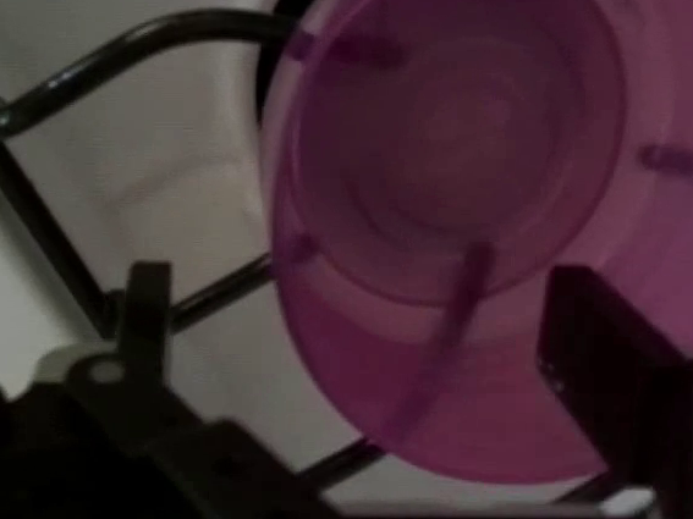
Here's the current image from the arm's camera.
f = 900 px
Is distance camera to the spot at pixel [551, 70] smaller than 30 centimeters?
Yes.
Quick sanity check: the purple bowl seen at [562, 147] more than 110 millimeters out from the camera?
Yes.
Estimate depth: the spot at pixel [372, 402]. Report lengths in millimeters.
186
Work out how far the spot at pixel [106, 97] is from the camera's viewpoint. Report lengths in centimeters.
22.3
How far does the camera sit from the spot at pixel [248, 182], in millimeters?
252
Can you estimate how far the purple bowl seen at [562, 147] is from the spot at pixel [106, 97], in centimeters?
11.3
